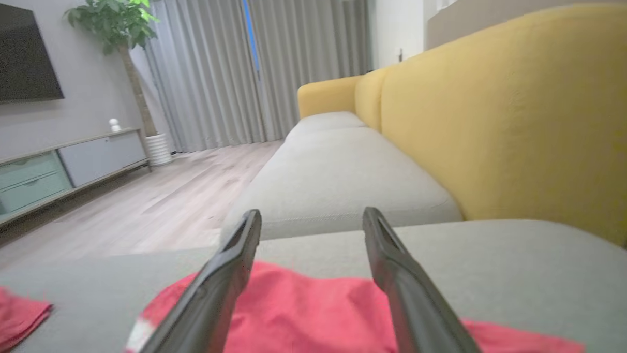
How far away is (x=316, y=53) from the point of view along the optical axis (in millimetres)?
3323

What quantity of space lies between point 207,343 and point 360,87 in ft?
7.489

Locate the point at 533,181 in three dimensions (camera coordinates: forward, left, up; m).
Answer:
(0.457, -0.397, -0.010)

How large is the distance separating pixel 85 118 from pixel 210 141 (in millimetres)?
1477

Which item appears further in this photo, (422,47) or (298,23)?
(298,23)

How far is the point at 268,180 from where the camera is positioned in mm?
749

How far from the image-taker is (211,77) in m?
3.462

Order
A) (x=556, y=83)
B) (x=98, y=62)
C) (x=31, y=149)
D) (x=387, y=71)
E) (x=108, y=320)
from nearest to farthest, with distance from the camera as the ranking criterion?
(x=108, y=320) → (x=556, y=83) → (x=387, y=71) → (x=31, y=149) → (x=98, y=62)

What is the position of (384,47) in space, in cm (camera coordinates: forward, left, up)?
(253.3, -67.7, 122.3)

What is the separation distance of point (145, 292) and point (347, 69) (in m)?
3.460

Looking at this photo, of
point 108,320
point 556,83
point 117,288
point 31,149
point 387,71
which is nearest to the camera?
point 108,320

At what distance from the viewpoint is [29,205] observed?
62.16 inches

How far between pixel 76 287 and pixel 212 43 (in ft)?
11.986

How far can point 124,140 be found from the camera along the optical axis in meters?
2.445

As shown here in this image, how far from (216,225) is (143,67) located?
10.089 feet

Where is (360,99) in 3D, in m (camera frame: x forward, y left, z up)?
(2.157, -0.388, 0.631)

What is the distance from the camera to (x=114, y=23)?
2570 millimetres

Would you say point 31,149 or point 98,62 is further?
point 98,62

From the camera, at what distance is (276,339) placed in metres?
0.171

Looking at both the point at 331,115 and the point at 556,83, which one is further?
the point at 331,115

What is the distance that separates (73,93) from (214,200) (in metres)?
1.960

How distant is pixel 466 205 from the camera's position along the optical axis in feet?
1.849

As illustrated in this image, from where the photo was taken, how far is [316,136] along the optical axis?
1.323m
